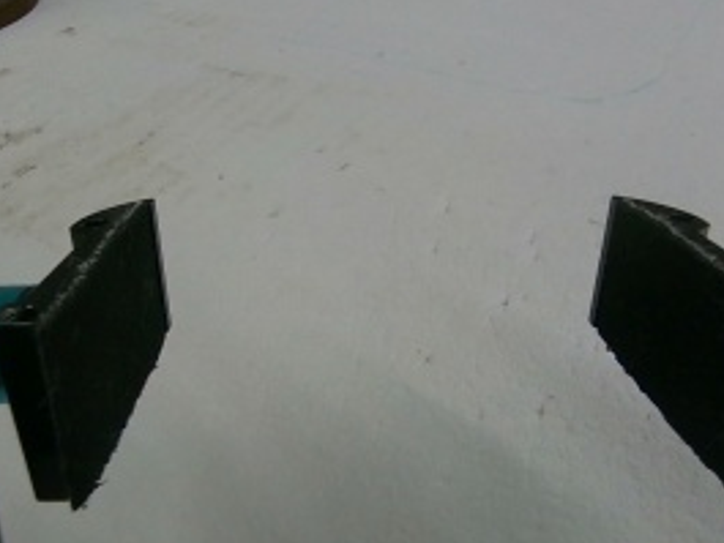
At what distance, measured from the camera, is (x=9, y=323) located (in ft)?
0.224

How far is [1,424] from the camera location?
132mm

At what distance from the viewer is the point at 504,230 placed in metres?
0.169

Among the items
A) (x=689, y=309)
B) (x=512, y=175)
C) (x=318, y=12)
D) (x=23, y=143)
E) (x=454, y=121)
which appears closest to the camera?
(x=689, y=309)

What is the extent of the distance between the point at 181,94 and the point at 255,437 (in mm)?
174

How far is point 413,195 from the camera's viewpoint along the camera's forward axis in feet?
0.606

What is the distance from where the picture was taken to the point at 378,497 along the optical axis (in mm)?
117

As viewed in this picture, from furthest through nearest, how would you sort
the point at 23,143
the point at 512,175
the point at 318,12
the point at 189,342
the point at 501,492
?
the point at 318,12 > the point at 23,143 > the point at 512,175 > the point at 189,342 > the point at 501,492

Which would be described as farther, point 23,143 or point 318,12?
point 318,12

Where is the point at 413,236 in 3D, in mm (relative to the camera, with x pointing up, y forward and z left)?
(10, 171, -15)

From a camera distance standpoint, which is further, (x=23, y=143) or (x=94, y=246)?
(x=23, y=143)

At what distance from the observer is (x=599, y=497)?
114mm

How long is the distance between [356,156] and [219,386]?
0.097 metres

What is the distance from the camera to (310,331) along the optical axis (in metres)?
0.149

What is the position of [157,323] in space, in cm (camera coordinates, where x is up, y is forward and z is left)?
(-0.9, 10.5, 3.7)

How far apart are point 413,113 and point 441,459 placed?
0.137 metres

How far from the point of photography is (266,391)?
0.138m

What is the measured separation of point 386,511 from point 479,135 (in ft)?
0.439

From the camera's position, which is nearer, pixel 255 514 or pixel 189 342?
pixel 255 514

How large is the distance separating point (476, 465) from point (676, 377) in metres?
0.049

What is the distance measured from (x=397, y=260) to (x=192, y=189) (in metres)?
0.079

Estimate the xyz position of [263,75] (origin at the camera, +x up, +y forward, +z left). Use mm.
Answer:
(85, 254, 43)

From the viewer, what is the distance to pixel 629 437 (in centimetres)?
12.2
